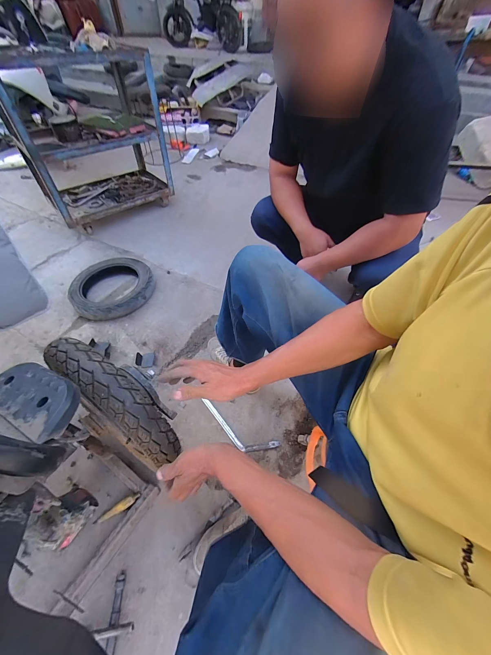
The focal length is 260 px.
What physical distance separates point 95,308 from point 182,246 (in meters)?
0.659

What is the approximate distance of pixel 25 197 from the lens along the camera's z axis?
199.5cm

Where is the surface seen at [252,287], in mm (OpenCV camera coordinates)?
(14, -83, 540)

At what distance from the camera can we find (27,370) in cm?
41.0

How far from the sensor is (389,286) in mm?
346

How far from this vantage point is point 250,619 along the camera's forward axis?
0.288 meters

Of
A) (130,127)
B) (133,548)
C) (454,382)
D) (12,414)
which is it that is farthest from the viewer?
(130,127)

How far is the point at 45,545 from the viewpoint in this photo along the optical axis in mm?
573

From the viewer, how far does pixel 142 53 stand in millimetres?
1361

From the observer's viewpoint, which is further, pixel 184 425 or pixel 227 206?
pixel 227 206

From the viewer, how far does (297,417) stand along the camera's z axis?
87.0 centimetres

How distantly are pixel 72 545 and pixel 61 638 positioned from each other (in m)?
0.535

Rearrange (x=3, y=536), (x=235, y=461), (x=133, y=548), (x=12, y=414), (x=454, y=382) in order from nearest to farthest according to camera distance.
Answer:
(x=454, y=382) → (x=3, y=536) → (x=12, y=414) → (x=235, y=461) → (x=133, y=548)

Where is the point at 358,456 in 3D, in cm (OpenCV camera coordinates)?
(17.3, 19.8, 40.1)

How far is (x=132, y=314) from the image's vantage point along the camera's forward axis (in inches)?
45.77

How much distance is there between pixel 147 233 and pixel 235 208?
72.4 cm

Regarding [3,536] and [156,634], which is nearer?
[3,536]

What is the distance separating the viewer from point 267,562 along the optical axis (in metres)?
0.356

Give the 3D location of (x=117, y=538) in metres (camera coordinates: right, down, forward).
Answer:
(-0.319, 0.526, 0.654)

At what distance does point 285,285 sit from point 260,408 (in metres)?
0.515

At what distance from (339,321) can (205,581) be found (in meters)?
0.494

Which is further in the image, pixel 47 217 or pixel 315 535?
pixel 47 217

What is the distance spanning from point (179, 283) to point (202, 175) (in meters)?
1.389
